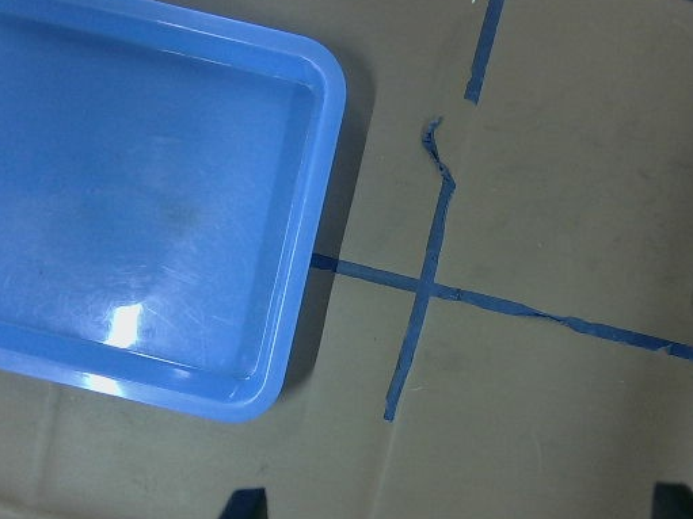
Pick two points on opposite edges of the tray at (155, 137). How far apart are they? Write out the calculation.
Real size ≈ 26.3 cm
Edges: (79, 386), (165, 4)
Size in pixels = √((165 - 79)² + (386 - 4)²) = 392 px
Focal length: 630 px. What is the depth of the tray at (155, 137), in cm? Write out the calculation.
Distance from the camera = focal length · real size / size in pixels = 630 · 26.3 / 392 = 42.3 cm
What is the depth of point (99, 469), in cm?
47.0
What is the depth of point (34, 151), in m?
0.448
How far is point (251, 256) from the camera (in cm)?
45.0
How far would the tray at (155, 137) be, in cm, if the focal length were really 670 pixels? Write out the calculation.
Distance from the camera = focal length · real size / size in pixels = 670 · 26.3 / 392 = 45.0 cm
